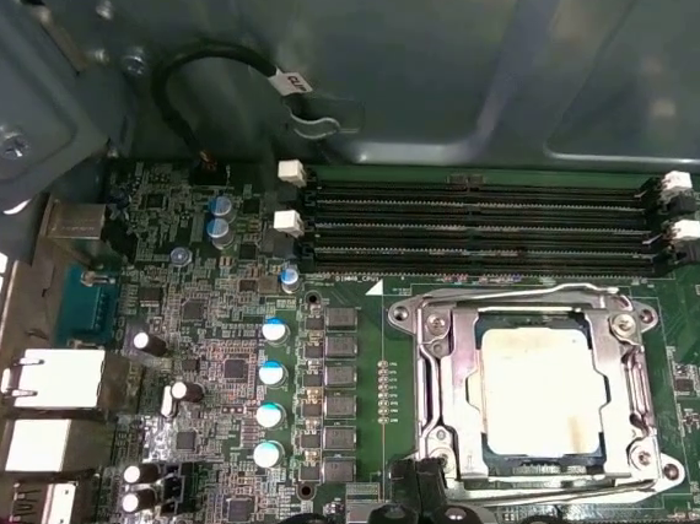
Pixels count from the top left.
Operator: The cpu sits toward which compass direction, west or east, if this photo was taken with the camera level and looking south?
Robot: west
Operator: If the photo were flipped vertically, which side would the green motherboard @ (202, 349) be on, right or left?
Robot: left
